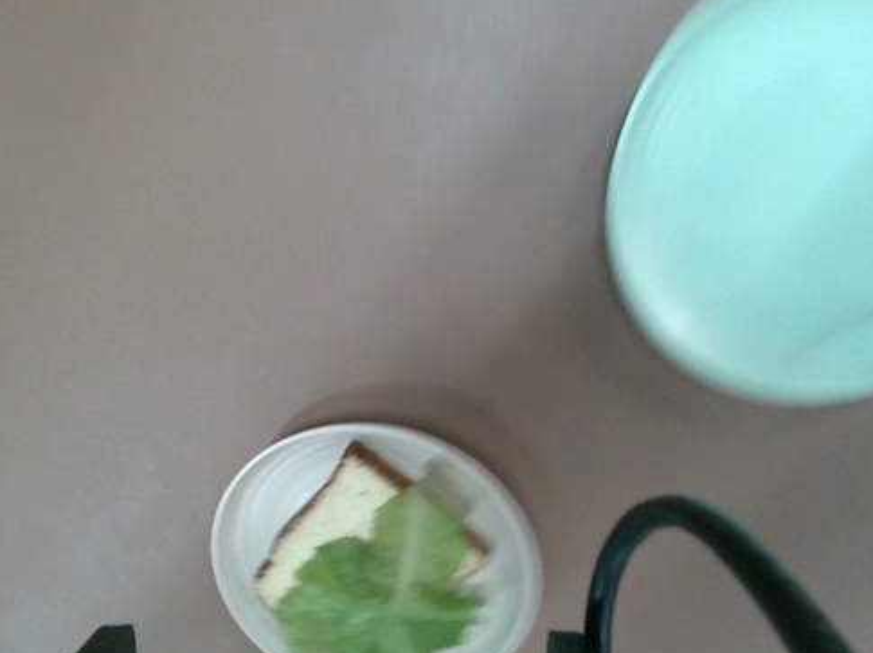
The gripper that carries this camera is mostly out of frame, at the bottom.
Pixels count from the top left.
TCP lateral offset to the leaf at pixel [375, 605]: 2 millimetres right
measured fingertip distance to the bread at pixel [362, 483]: 240 millimetres
depth at the leaf at pixel [375, 605]: 431 millimetres
